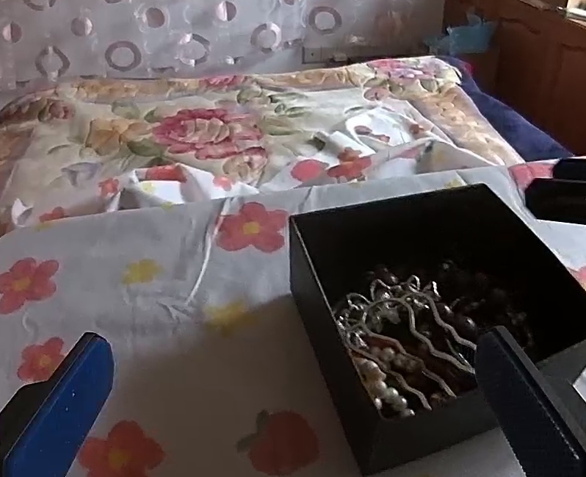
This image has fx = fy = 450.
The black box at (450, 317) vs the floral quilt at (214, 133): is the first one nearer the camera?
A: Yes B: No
A: Yes
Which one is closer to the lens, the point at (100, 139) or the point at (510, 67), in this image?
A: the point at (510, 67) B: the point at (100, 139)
B: the point at (100, 139)
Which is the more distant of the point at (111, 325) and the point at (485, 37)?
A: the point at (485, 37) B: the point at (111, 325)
A: the point at (485, 37)
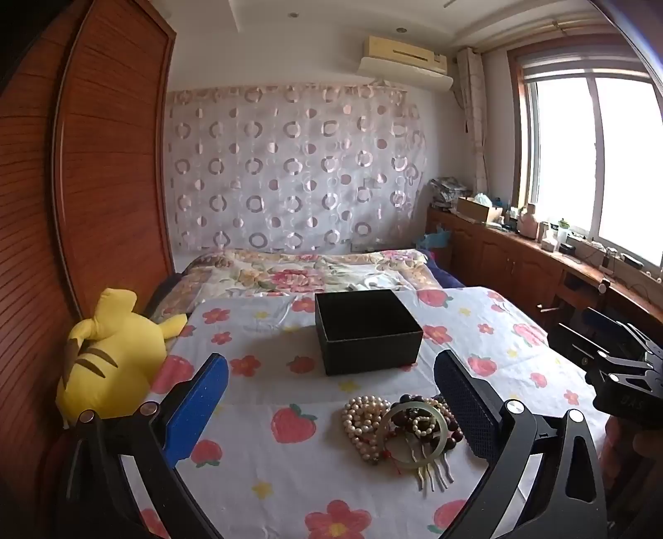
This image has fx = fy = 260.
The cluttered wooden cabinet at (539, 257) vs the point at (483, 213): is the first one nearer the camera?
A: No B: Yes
B: Yes
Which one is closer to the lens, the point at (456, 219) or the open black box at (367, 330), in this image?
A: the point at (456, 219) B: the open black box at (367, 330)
B: the open black box at (367, 330)
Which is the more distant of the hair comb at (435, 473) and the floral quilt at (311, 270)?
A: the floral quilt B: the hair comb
A: the floral quilt
